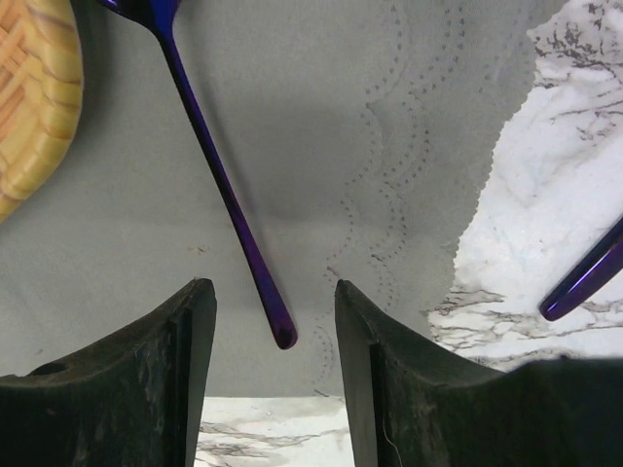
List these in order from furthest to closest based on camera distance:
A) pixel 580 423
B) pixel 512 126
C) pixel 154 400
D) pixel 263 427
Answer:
pixel 263 427, pixel 512 126, pixel 154 400, pixel 580 423

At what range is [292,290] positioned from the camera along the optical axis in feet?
0.645

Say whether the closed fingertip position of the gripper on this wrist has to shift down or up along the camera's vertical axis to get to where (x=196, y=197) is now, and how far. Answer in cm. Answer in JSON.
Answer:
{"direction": "up", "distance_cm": 3.4}

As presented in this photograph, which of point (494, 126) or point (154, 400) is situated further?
point (494, 126)

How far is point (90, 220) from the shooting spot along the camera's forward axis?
16.7cm

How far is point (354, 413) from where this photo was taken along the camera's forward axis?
105mm

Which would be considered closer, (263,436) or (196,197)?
(196,197)

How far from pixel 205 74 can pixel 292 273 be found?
9.2 cm

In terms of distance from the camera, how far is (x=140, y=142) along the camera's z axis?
0.500 ft

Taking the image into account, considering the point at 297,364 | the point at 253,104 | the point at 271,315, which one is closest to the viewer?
the point at 253,104

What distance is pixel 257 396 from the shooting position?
9.77 inches

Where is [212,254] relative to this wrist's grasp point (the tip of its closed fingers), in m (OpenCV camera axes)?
(-0.030, -0.011, 0.033)

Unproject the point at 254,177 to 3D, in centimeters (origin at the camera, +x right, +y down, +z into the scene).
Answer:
(-2.2, -2.2, 16.4)

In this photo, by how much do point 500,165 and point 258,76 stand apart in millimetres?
106

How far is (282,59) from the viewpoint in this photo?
0.141 metres

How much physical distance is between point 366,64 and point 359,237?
7.1 centimetres

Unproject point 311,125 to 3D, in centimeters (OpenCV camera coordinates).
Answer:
(0.0, -3.9, 15.4)

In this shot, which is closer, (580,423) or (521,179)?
(580,423)

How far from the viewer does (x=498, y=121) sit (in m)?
0.150

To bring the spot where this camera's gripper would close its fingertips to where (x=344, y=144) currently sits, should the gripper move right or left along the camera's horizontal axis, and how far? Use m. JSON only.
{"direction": "right", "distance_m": 0.025}

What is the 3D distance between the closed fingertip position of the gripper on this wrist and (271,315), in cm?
5.8

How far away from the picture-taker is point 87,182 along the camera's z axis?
0.159 meters

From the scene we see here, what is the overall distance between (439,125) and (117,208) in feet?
0.419

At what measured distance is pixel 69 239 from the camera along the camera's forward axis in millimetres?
171

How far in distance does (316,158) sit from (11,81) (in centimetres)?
10.2

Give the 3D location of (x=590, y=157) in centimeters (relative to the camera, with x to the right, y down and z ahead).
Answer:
(11.5, -3.2, 18.0)

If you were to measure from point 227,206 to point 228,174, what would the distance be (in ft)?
0.044
